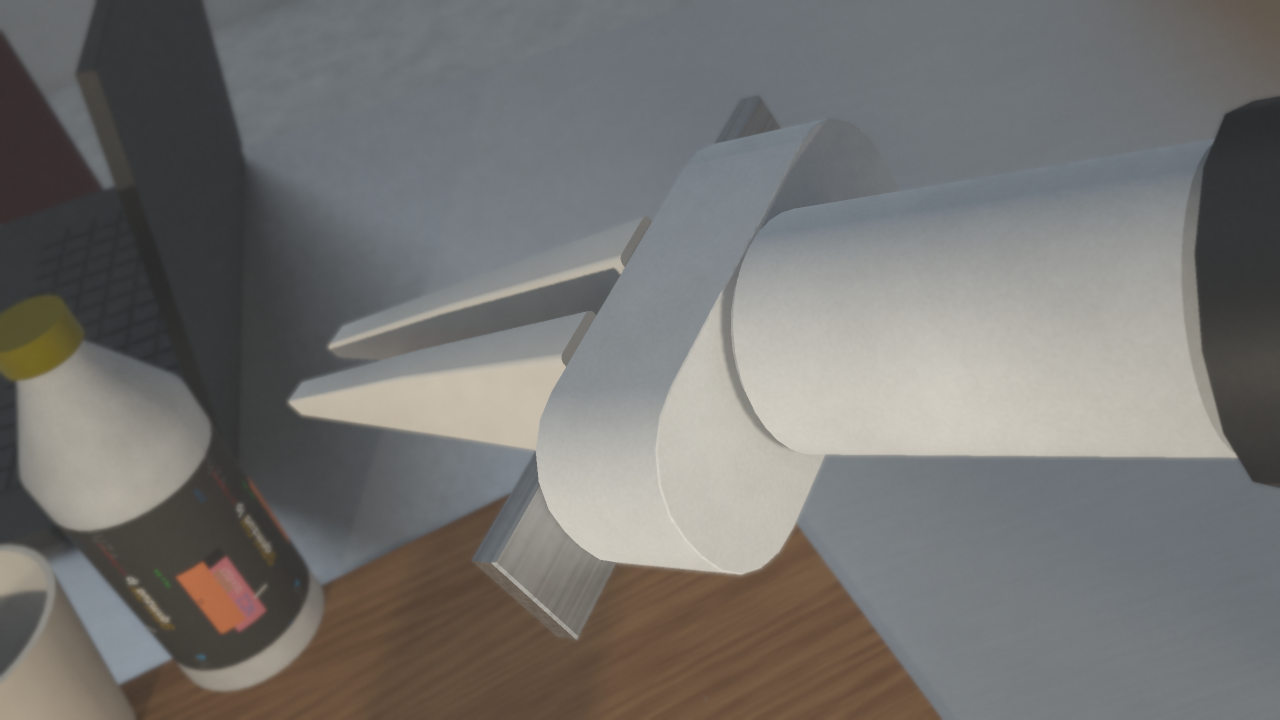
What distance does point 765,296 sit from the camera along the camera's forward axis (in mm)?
188

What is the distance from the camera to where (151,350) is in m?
0.698

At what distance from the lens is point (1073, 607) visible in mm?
445

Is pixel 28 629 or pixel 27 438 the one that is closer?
pixel 27 438

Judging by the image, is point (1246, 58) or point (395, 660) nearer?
point (395, 660)

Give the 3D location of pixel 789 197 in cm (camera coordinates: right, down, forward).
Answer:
(2.6, -2.8, 20.9)

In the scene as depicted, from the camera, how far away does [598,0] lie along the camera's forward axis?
2681 mm

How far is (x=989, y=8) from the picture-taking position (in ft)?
2.538

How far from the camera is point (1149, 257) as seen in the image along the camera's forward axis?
0.482ft

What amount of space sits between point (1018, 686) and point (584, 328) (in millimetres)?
280

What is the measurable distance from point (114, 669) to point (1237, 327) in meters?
0.522

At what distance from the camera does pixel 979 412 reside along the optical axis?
0.168 metres

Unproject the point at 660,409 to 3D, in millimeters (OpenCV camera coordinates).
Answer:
(3, 7, 184)

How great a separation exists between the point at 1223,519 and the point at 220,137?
0.611 m

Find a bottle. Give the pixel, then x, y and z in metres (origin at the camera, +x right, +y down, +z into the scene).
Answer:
(156, 501), at (-0.176, 0.051, 0.444)

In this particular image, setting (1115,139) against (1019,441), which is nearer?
(1019,441)

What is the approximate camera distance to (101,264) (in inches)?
30.97

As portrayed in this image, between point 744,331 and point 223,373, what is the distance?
0.496 m
